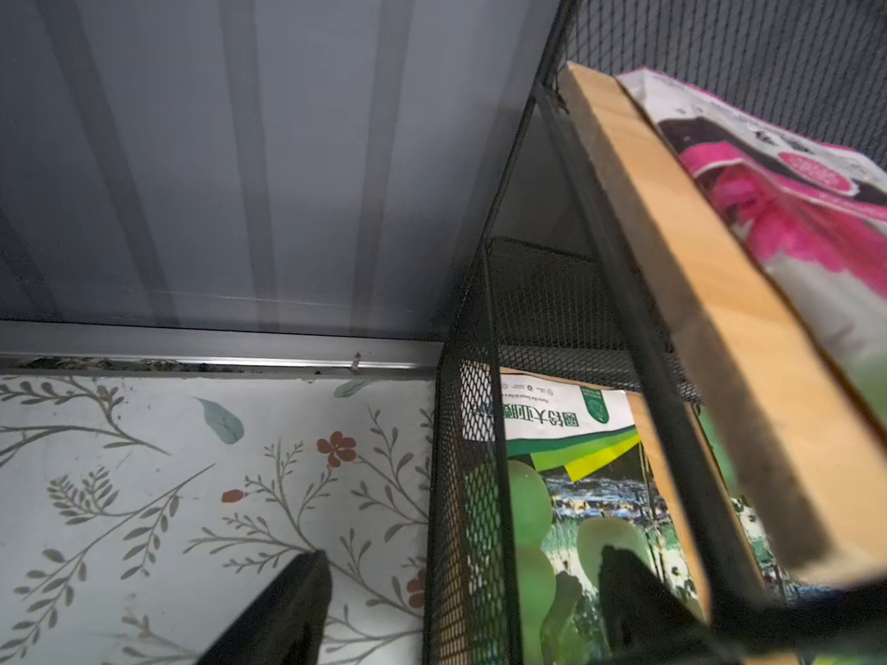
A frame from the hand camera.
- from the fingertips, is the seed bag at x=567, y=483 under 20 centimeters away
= yes
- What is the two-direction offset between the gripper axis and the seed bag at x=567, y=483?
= 6.0 centimeters to the right; 7.6 centimeters down
